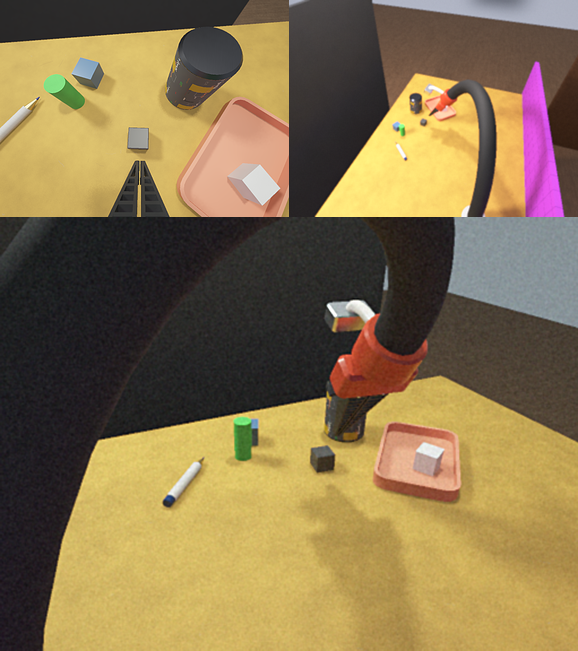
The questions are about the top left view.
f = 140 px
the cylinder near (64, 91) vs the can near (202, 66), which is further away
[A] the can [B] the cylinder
B
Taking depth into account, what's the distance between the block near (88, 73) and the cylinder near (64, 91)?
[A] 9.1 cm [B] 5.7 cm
B
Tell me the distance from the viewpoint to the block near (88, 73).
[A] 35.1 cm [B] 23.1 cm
B
